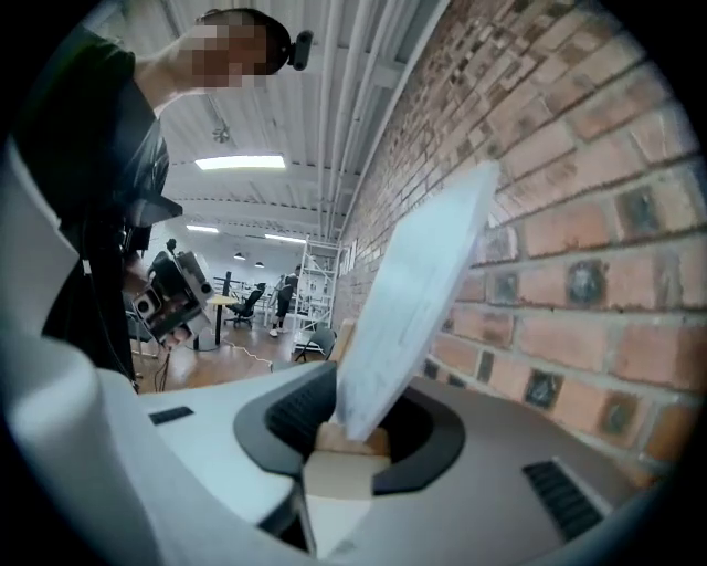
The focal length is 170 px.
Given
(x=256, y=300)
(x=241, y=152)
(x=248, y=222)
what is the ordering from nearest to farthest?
(x=241, y=152), (x=256, y=300), (x=248, y=222)

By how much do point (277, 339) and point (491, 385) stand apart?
3.452 meters

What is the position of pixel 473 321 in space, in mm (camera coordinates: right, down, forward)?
(194, 63, 235)

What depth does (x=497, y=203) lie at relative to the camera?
201 mm

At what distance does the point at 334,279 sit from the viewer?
2763 millimetres

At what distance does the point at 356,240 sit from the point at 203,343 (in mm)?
2746

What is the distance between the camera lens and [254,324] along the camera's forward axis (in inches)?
146.73

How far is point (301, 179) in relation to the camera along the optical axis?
2.252 meters

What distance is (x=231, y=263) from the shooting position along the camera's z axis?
456.7 centimetres

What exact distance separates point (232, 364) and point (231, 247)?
4.139 metres

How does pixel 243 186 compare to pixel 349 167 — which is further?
pixel 243 186

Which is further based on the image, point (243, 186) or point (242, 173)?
point (243, 186)

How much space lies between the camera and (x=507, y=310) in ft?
0.585

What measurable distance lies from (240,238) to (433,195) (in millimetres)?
5604

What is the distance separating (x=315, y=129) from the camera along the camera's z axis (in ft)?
5.118

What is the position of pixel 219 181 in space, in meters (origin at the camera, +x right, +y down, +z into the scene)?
(-2.731, -2.045, 2.578)

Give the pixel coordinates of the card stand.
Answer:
(411,292)

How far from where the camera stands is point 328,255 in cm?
307.3
